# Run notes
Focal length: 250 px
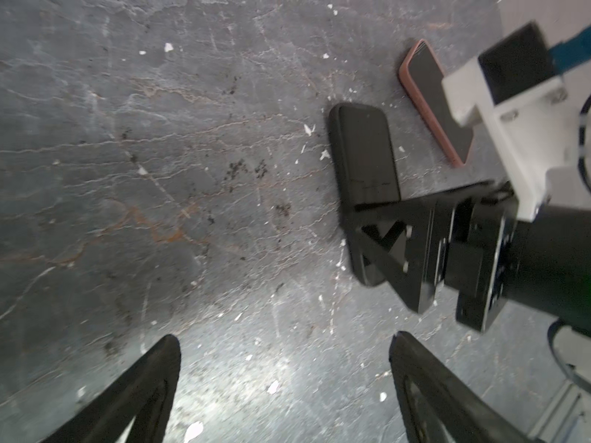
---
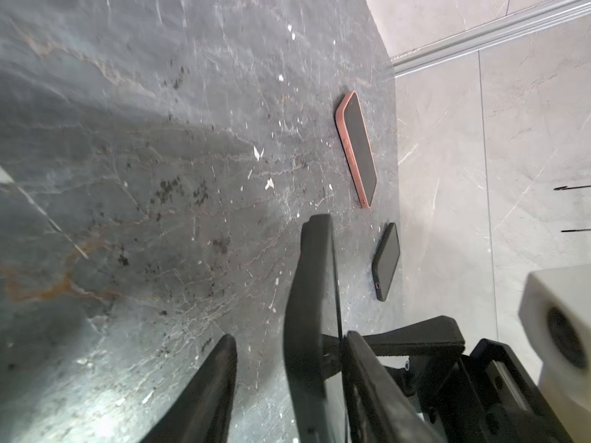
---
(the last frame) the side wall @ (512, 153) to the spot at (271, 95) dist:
60.6 cm.
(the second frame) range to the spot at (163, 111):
12.4 cm.
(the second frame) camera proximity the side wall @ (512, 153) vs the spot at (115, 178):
The spot at (115, 178).
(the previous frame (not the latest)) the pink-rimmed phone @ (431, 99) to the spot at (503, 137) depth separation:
16.0 cm.
